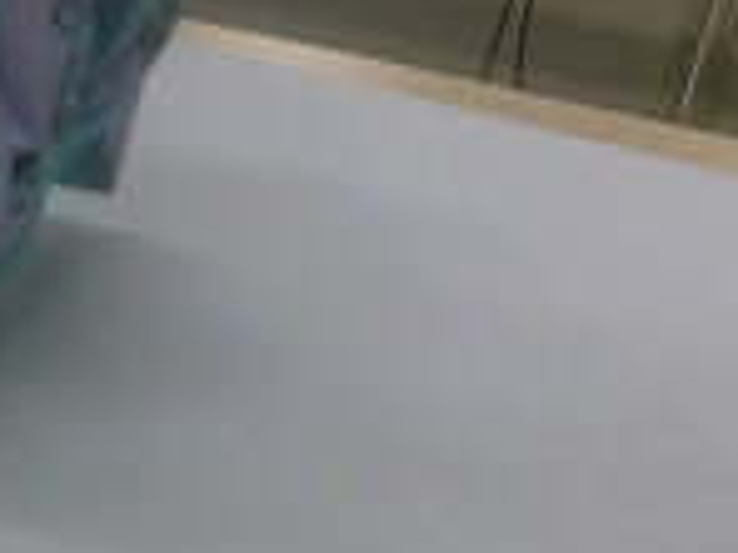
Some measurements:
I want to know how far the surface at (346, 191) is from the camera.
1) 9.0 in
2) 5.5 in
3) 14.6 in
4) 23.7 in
3

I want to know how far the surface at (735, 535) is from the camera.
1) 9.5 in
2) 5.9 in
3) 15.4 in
1

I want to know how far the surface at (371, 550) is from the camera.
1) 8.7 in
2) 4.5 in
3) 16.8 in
1

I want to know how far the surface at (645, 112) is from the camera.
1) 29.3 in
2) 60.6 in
2

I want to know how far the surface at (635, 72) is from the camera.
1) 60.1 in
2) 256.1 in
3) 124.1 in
1

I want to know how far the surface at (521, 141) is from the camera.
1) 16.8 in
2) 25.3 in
1

